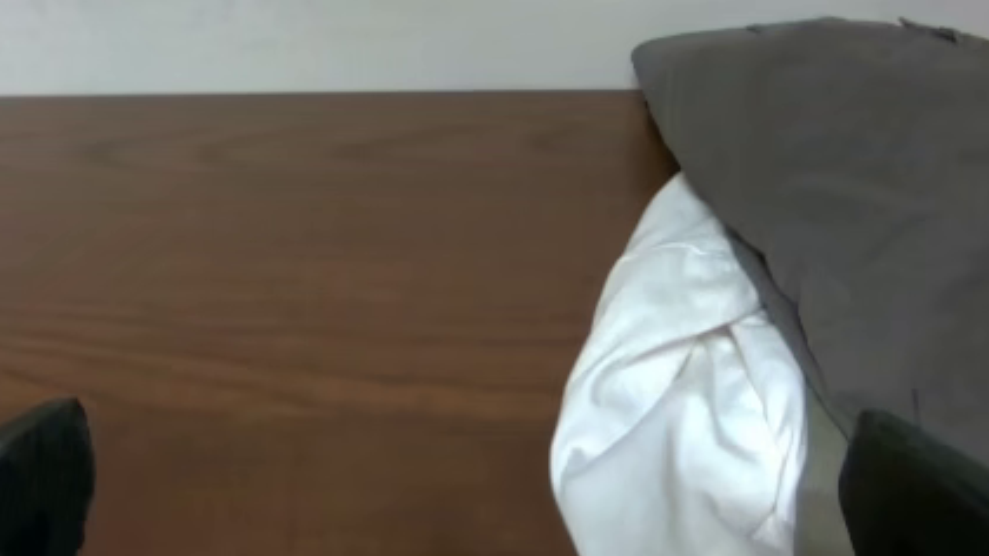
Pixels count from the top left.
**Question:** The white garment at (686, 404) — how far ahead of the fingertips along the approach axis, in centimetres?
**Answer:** 16.4 centimetres forward.

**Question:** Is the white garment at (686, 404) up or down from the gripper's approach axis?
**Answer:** Move down.

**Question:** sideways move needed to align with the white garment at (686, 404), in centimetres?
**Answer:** My estimate is 8.4 centimetres to the right.

